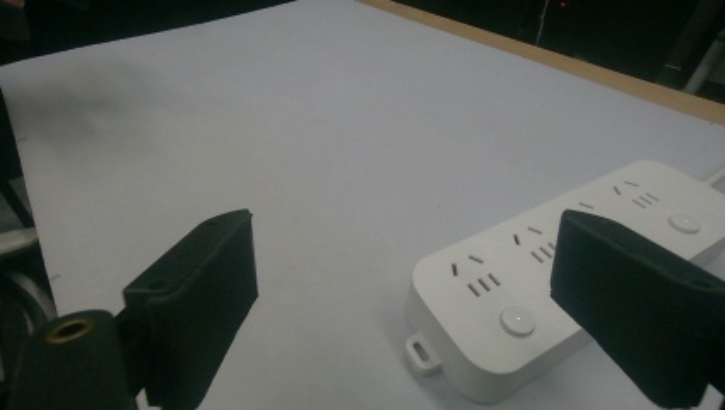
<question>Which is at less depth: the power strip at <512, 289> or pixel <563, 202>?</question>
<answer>the power strip at <512, 289></answer>
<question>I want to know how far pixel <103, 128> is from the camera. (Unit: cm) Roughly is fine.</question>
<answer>approximately 34 cm</answer>
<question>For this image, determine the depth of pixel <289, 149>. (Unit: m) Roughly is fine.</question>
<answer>approximately 0.32 m</answer>
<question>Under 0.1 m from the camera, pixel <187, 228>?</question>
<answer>no</answer>
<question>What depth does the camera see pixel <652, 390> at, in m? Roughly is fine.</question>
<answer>approximately 0.07 m</answer>
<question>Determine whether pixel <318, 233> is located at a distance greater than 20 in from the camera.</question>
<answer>no</answer>
